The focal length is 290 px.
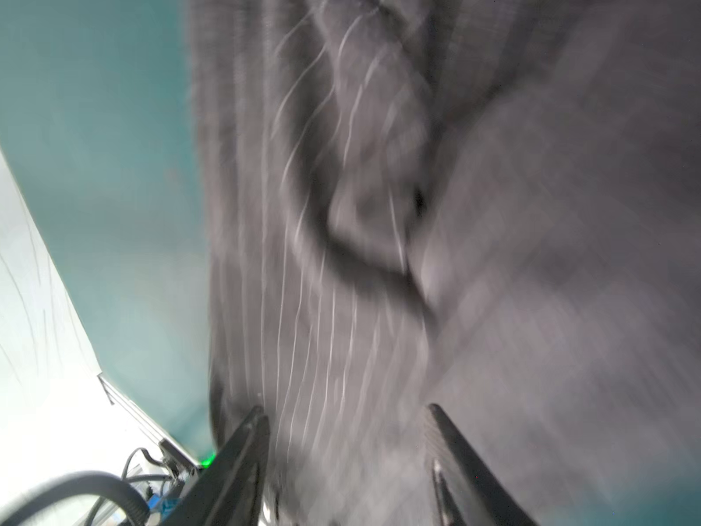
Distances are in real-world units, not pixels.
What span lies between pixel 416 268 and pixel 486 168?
0.048 m

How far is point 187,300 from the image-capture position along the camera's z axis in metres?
0.261

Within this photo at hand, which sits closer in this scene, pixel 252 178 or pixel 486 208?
pixel 486 208

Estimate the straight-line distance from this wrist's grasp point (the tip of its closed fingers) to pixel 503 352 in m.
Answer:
0.081

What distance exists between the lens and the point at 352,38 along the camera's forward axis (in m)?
0.112

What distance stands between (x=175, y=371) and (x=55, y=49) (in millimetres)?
307

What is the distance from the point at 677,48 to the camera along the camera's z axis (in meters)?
0.077

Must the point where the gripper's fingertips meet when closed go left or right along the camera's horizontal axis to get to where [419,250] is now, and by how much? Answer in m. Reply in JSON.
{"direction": "right", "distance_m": 0.036}

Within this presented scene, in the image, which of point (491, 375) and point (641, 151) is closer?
point (641, 151)

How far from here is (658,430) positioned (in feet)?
0.375

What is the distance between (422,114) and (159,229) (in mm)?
228

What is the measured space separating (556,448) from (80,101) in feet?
1.264

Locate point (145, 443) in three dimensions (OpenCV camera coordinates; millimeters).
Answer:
(-414, 340, 581)

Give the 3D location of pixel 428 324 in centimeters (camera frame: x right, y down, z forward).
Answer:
(3.7, 2.8, 14.5)

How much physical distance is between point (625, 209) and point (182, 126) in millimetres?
220

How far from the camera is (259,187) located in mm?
162

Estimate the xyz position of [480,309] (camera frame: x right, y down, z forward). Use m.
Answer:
(0.055, 0.018, 0.129)

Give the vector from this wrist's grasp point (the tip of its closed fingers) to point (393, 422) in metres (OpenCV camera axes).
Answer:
(0.032, 0.043, 0.089)

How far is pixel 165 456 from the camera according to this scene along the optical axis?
50.2cm

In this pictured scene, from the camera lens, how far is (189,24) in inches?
5.78

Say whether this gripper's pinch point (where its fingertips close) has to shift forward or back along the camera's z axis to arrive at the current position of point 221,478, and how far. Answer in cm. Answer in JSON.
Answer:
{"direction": "back", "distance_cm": 2.4}

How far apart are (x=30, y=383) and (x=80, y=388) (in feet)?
0.275

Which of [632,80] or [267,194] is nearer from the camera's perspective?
[632,80]

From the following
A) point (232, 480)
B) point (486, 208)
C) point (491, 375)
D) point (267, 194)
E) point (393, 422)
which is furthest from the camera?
point (393, 422)

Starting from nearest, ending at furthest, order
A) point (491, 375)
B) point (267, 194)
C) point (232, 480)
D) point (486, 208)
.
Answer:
1. point (232, 480)
2. point (486, 208)
3. point (491, 375)
4. point (267, 194)

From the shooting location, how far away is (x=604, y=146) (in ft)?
0.298

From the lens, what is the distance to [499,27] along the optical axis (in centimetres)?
9.2
